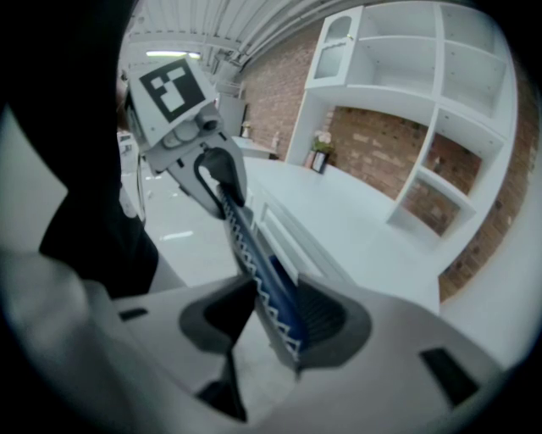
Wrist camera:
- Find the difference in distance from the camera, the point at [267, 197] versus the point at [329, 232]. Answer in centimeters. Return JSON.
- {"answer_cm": 13.7}
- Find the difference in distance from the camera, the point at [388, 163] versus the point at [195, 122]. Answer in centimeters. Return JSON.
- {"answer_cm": 45.8}
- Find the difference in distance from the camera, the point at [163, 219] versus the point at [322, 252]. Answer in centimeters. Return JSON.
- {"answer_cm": 83.5}
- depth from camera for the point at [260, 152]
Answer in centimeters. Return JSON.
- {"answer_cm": 135.2}
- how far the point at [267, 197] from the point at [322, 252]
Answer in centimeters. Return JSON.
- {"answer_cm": 25.2}
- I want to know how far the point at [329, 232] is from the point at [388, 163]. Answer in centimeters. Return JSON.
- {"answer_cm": 68.8}
